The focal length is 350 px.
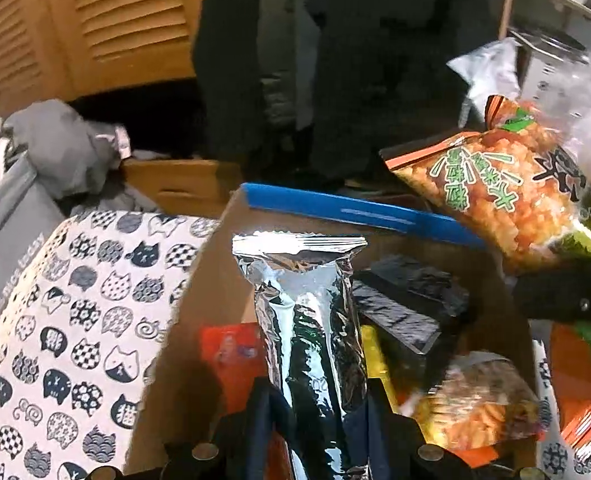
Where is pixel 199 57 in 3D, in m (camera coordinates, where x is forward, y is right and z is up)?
(0.486, -0.156, 0.300)

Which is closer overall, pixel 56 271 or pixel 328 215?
pixel 328 215

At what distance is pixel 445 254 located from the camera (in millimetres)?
271

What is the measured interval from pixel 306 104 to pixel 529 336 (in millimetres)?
432

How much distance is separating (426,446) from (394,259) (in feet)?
0.599

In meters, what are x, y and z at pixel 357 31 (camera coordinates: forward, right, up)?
(0.376, 0.072, 0.270)

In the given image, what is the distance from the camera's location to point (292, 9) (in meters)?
0.397

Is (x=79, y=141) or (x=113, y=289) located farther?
(x=79, y=141)

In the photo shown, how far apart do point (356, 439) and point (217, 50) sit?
542 mm

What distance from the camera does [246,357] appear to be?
0.195 meters

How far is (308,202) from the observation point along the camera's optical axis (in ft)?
0.896

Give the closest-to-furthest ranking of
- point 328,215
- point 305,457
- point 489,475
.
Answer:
1. point 489,475
2. point 305,457
3. point 328,215

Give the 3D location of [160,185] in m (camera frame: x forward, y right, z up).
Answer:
(0.817, -0.339, 0.146)

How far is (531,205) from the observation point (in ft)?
0.344

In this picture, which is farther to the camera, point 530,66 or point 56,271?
point 530,66

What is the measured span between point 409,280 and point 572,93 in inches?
21.13

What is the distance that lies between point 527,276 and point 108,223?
17.87 inches

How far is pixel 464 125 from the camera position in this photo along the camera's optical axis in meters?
0.474

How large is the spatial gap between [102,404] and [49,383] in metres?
0.077

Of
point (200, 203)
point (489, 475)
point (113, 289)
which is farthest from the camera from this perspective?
point (200, 203)

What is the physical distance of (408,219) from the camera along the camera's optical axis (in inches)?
10.15

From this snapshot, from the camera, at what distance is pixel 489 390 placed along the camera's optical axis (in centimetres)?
14.4

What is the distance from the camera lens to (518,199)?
0.108m
